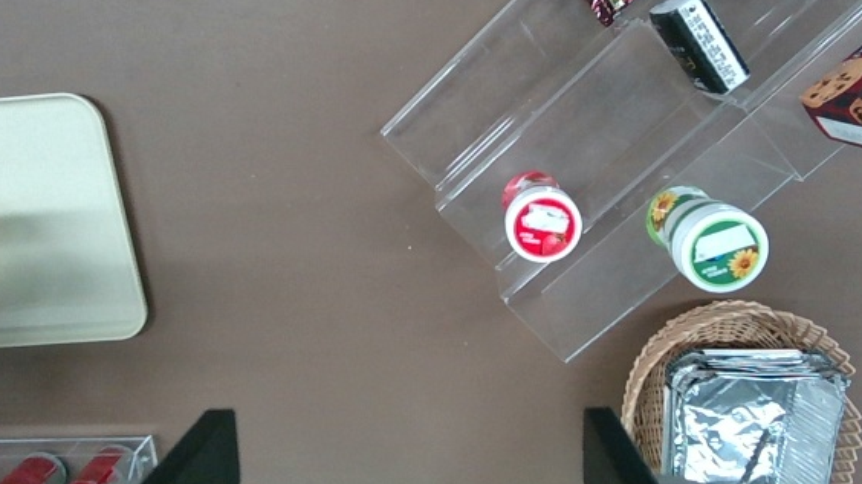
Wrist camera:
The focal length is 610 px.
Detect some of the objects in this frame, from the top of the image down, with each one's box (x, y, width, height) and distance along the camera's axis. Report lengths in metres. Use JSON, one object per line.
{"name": "white round object", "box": [504, 186, 78, 77], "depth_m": 0.390}
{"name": "white round object", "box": [669, 202, 100, 91], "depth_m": 0.359}

